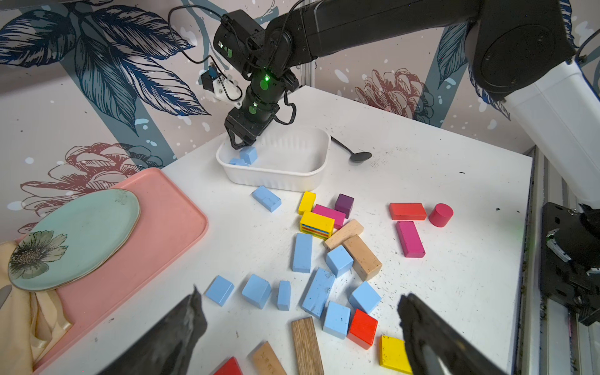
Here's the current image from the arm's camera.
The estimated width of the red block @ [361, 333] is 3.0 centimetres.
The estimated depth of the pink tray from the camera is 41.3 centimetres.
